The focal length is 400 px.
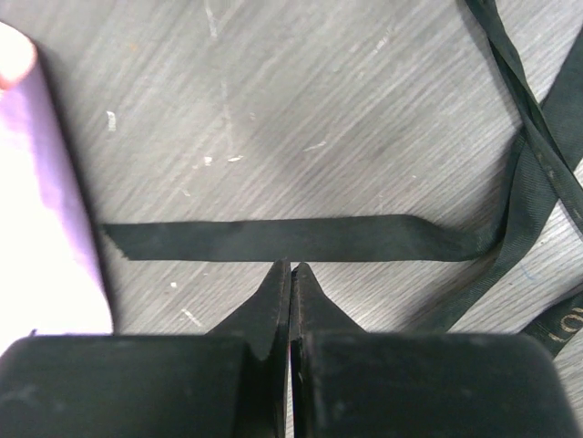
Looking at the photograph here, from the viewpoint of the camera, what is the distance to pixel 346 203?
212 mm

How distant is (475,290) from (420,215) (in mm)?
47

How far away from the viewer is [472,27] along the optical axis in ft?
0.584

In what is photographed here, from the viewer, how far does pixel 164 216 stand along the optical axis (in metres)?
0.251

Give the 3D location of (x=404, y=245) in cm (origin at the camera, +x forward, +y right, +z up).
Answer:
(20.5, 6.0, -1.4)

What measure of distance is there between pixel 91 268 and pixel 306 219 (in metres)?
0.148

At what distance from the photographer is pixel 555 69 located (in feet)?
0.561

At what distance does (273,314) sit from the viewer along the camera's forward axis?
0.300ft

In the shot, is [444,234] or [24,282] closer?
[444,234]

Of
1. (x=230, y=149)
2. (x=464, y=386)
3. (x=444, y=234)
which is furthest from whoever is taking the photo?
(x=230, y=149)

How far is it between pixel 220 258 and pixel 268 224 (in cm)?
4.0

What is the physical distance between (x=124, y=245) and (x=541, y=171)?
0.809 feet

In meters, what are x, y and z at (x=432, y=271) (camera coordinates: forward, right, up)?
(0.204, 0.074, -0.027)

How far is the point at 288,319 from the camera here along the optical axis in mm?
89

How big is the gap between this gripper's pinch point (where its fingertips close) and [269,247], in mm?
83

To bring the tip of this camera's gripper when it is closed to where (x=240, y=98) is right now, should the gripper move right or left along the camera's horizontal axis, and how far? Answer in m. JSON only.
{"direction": "left", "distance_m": 0.027}

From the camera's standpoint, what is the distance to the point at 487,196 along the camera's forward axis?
0.189 meters

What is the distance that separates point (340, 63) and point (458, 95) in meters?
0.060

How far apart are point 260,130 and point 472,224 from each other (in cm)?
12.2

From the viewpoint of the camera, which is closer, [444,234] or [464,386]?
[464,386]

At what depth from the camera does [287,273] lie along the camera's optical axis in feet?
0.423

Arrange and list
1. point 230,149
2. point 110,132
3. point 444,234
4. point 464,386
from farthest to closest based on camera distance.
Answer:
point 110,132, point 230,149, point 444,234, point 464,386

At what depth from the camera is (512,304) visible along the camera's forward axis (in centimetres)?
19.5

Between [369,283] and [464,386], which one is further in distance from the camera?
[369,283]

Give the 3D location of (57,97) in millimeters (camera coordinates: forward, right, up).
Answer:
(259, -153, 80)

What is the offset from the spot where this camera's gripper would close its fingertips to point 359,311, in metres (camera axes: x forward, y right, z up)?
(0.073, 0.039, -0.032)

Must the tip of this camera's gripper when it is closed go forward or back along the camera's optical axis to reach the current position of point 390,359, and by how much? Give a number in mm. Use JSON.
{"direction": "back", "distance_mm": 117}
